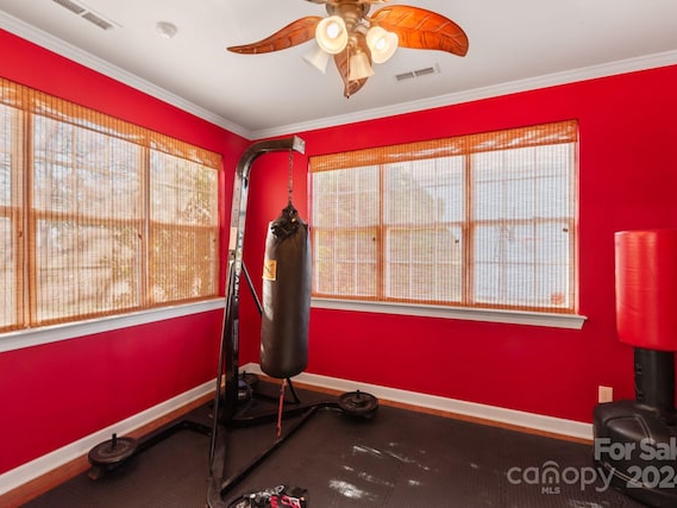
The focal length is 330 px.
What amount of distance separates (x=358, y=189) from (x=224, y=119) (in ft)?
5.27

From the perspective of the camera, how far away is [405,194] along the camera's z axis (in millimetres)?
3164

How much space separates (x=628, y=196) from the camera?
242 centimetres

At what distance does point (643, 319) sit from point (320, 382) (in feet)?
8.88

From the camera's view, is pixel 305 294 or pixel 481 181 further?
pixel 481 181

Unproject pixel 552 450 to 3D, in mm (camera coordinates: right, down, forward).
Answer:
(1544, 1417, 2404)

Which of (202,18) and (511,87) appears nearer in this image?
(202,18)

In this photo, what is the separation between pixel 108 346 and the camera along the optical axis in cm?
247

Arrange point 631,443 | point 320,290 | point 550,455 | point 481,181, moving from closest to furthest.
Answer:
point 631,443
point 550,455
point 481,181
point 320,290

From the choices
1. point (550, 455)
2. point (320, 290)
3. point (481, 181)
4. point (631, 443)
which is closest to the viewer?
point (631, 443)

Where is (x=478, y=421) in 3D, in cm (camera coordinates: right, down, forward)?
(118, 142, 281)

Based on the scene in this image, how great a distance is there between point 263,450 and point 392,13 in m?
2.70

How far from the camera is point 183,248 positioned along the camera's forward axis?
3.10 m

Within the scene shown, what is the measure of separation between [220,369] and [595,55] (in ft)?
11.1

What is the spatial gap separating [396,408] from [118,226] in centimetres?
281

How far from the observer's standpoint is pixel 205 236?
3.33 metres

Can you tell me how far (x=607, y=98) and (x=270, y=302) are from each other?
2888mm

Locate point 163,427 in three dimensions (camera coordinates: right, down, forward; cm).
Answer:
(-143, 142, 271)

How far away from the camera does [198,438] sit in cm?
256

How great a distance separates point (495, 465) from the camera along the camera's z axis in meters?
2.24

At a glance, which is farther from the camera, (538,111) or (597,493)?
(538,111)

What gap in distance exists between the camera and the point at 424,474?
84.8 inches

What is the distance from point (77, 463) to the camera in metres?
2.21
